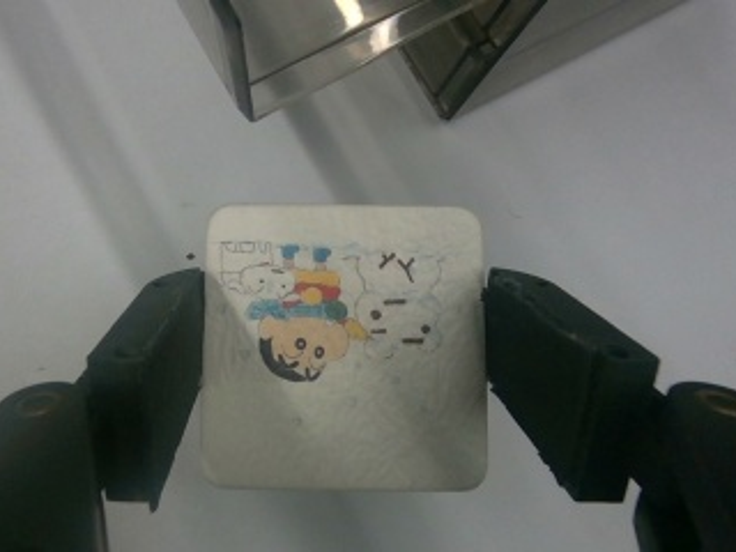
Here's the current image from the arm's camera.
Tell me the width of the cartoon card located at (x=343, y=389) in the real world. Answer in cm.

4.9 cm

